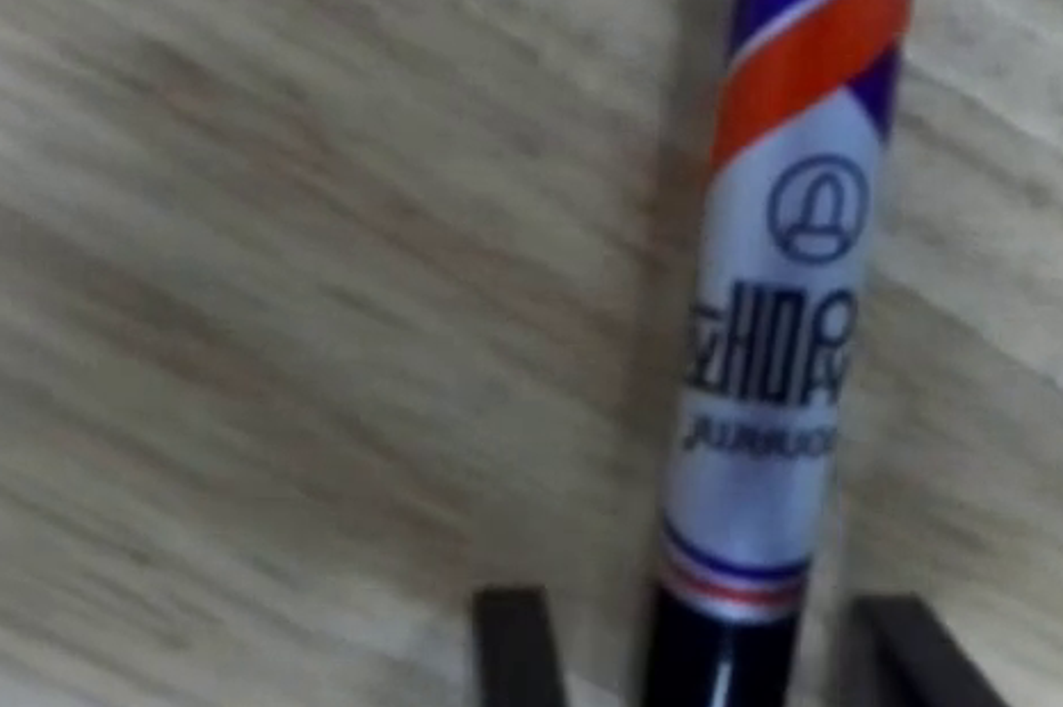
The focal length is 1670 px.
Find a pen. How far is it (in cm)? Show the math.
Position in the image: (781, 247)
Opposite edges: (693, 299), (852, 327)
Span in pixels = √((852 - 693)² + (327 - 299)²) = 161 px
Physical span ≈ 1.4 cm
Depth = focal length × physical span / span in pixels = 1670 × 1.4 / 161 = 14.5 cm
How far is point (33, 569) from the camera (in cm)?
16.6
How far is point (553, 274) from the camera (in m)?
0.162
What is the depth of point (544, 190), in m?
0.159
